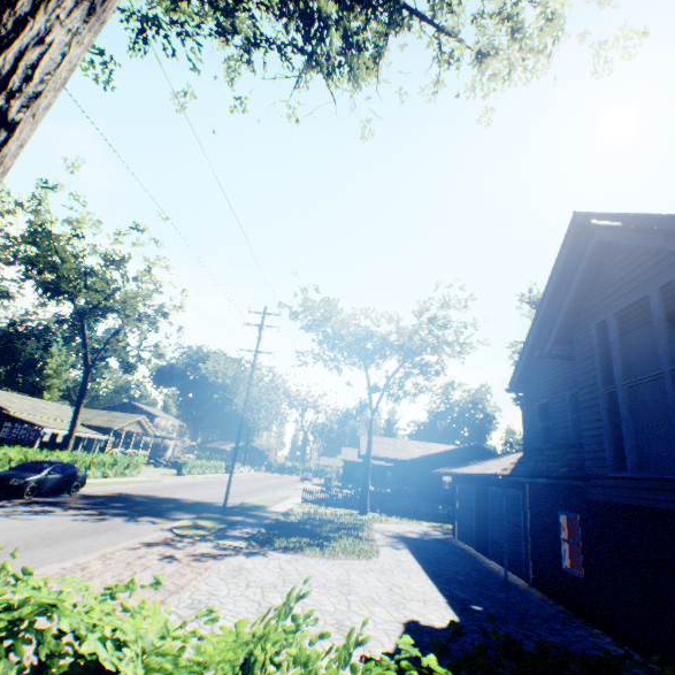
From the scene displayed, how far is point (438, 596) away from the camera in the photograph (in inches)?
398

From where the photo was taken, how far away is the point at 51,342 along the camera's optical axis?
7846cm

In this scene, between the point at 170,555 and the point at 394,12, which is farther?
the point at 170,555

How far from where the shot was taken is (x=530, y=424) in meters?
13.6

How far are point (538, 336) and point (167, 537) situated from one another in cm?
1518

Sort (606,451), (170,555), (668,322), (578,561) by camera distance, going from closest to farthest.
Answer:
(606,451) → (170,555) → (578,561) → (668,322)

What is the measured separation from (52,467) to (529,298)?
152 ft

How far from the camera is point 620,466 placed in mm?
8224

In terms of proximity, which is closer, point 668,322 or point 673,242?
point 673,242

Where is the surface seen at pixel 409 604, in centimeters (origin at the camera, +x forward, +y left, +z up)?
(921, -184, -673)

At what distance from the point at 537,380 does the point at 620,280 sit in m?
6.33

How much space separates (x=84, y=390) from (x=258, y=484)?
21623mm

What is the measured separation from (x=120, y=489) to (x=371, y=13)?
28538 millimetres

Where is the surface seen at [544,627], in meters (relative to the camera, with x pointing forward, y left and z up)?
(8.69, -4.98, -6.96)

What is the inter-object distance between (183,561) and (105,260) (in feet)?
88.3

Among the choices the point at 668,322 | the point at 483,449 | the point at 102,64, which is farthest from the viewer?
the point at 483,449

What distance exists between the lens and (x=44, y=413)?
41585mm

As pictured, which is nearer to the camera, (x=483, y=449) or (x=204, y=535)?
(x=204, y=535)

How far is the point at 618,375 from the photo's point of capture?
7.64m

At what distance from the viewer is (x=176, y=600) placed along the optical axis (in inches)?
307

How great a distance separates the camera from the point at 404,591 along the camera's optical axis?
1017cm

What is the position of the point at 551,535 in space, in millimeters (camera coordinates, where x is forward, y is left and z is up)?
(11459, -6783, -6268)

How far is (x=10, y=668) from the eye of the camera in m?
1.53
